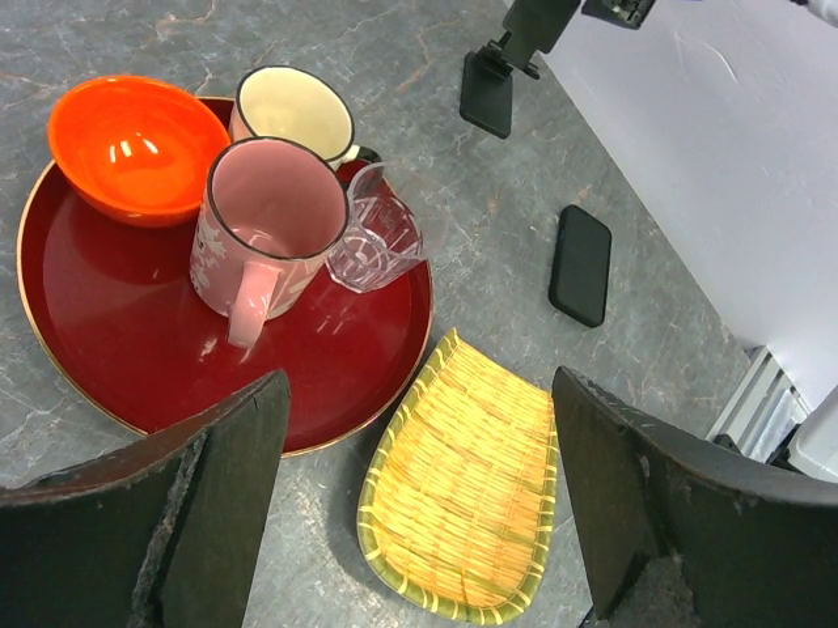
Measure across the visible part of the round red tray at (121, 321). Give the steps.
Real size: about 27.1 cm
Opposite edges: (19, 277), (407, 382)
Size in the image = sqrt((407 - 19)^2 + (382 - 277)^2) = 402 px
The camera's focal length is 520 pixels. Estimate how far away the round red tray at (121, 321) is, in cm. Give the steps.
Depth = focal length * real size / size in the image = 520 * 27.1 / 402 = 35.1 cm
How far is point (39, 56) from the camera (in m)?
0.395
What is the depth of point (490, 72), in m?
0.656
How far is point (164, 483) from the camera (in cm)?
7.9
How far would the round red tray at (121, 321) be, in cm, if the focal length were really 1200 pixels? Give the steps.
Depth = focal length * real size / size in the image = 1200 * 27.1 / 402 = 80.9 cm
